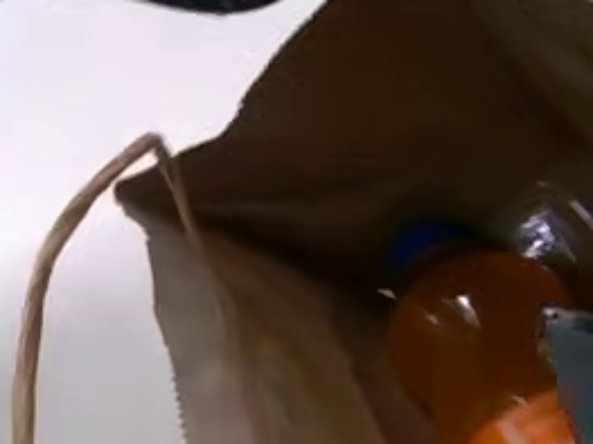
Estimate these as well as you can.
> Now find how far the spot at [161, 249] is from the blue cap near [425, 251].
Close to 0.096 m.
> Depth to the spot at [515, 280], please.
Looks like 0.275 m.
> Is the blue cap near [425, 251] in excess of 0.1 m from the lens? Yes or no?
Yes.
> Which is the far one, the spot at [161, 249] or the spot at [291, 251]?
The spot at [291, 251] is further.
> The spot at [573, 48] is how far from the camera?
Maybe 0.225 m.
> From where this photo was taken, how far away is the spot at [481, 375]?
Looks like 0.259 m.
